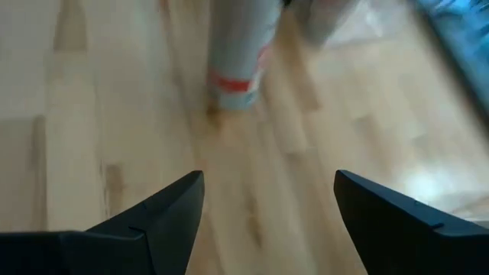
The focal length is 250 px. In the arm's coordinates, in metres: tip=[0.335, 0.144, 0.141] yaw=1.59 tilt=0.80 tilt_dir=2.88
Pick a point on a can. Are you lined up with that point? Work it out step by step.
Can: pixel (243, 18)
Going straight down, the gripper lands at: (218, 214)
Gap right in the picture ≈ -0.006 m (measured in the arm's xy plane; from this camera angle, the point appears right of the landing spot)
Gap up in the picture ≈ 0.132 m
Picture right, in the arm's axes = (cos(yaw), sin(yaw)) = (cos(1.59), sin(1.59)) = (-0.019, 1.000)
Picture up, in the arm's axes = (-sin(yaw), cos(yaw)) = (-1.000, -0.019)
Move = gap right * picture right + gap up * picture up = -0.006 * (-0.019, 1.000) + 0.132 * (-1.000, -0.019) = (-0.132, -0.009) m
New position = tip + move = (0.335, 0.144) + (-0.132, -0.009) = (0.203, 0.135) m
Length of the move = sqrt((-0.132)^2 + (-0.009)^2) = 0.132 m
Lined up (within 0.02 m)? 0.132 >= 0.02, so no
